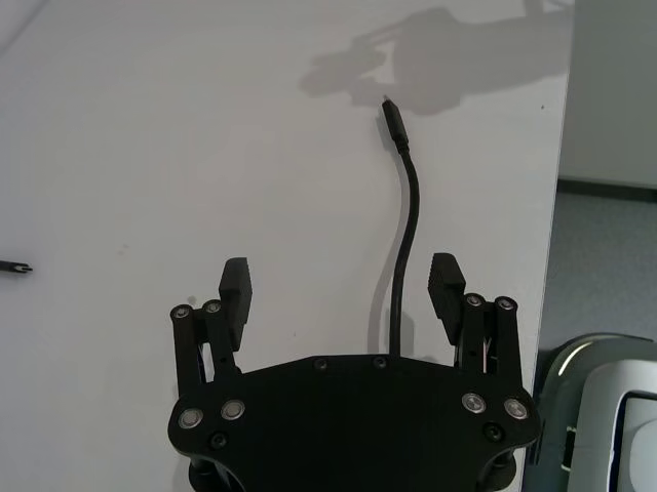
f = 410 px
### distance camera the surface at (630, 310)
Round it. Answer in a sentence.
The depth of the surface at (630, 310) is 94 cm.

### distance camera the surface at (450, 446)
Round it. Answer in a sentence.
The depth of the surface at (450, 446) is 9 cm.

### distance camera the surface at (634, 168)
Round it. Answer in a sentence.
The depth of the surface at (634, 168) is 99 cm.

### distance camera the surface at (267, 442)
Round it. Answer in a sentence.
The depth of the surface at (267, 442) is 9 cm.

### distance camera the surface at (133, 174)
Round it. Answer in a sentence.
The depth of the surface at (133, 174) is 33 cm.

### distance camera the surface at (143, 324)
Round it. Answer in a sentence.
The depth of the surface at (143, 324) is 28 cm.

